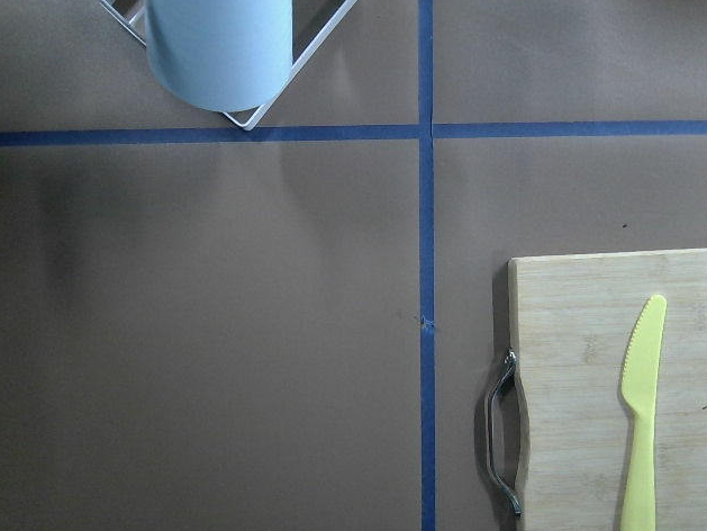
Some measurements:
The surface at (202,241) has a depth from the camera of 13.9 inches.
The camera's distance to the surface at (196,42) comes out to 9.0 inches.
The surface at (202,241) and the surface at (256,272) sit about 1.7 inches from each other.
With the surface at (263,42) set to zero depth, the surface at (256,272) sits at 4.6 inches.
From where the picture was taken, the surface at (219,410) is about 14.0 inches away.
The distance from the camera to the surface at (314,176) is 13.9 inches.
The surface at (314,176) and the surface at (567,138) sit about 6.8 inches from each other.
